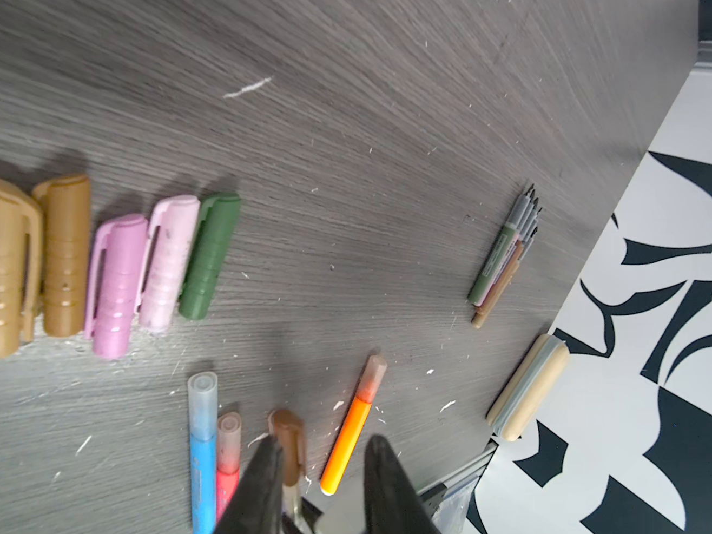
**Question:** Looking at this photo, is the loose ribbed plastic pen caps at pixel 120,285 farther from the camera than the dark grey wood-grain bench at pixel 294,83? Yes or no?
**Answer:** No.

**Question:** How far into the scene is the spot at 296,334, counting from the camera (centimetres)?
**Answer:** About 23.6 cm.

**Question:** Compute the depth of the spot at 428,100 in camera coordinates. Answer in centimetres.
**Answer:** About 23.0 cm.

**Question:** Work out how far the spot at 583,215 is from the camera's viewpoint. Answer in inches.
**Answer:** About 21.4 in.

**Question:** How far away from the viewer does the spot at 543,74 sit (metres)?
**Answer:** About 0.311 m.

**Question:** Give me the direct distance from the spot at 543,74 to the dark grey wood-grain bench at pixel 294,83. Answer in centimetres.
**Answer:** About 24.5 cm.

